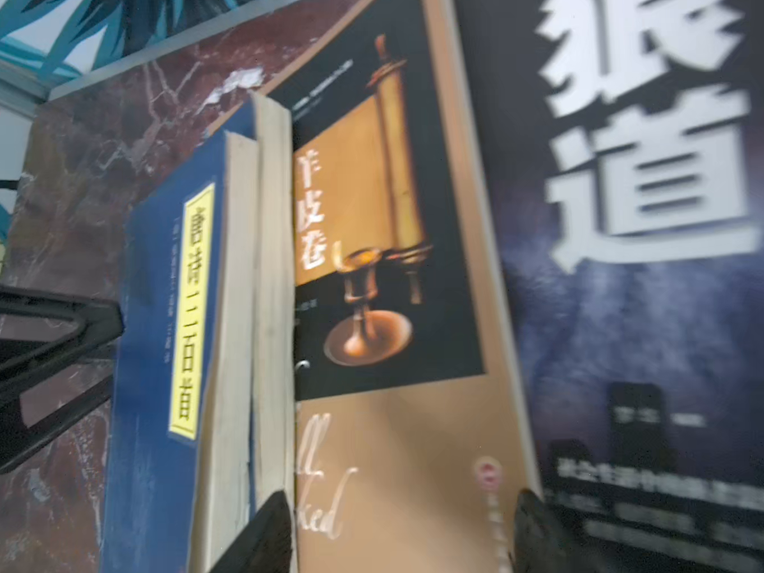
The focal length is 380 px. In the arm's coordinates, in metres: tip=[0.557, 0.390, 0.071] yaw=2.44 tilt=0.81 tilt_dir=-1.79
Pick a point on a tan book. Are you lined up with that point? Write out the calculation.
Tan book: at (395, 476)
Where the gripper would land, going straight down: (425, 495)
Gap right in the image ≈ -0.011 m
Gap up in the image ≈ 0.004 m
Image right, in the arm's axes = (cos(yaw), sin(yaw)) = (cos(2.44), sin(2.44)) = (-0.764, 0.645)
Image up, in the arm's axes = (-sin(yaw), cos(yaw)) = (-0.645, -0.764)
Move = gap right × image right + gap up × image up = -0.011 × (-0.764, 0.645) + 0.004 × (-0.645, -0.764) = (0.006, -0.010) m
Goal = tip + move = (0.557, 0.390) + (0.006, -0.010) = (0.563, 0.380) m
Length of the move = √(0.006² + (-0.010)²) = 0.012 m
Lined up (within 0.02 m)? 0.012 < 0.02, so yes
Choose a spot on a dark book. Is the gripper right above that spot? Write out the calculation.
Dark book: at (687, 255)
Where the gripper would land, going straight down: (425, 495)
Gap right in the image ≈ 0.072 m
Gap up in the image ≈ 0.061 m
Image right, in the arm's axes = (cos(yaw), sin(yaw)) = (cos(2.44), sin(2.44)) = (-0.764, 0.645)
Image up, in the arm's axes = (-sin(yaw), cos(yaw)) = (-0.645, -0.764)
Move = gap right × image right + gap up × image up = 0.072 × (-0.764, 0.645) + 0.061 × (-0.645, -0.764) = (-0.094, 0.000) m
Goal = tip + move = (0.557, 0.390) + (-0.094, 0.000) = (0.463, 0.390) m
Length of the move = √((-0.094)² + 0.000²) = 0.094 m
Lined up (within 0.02 m)? 0.094 ≥ 0.02, so no
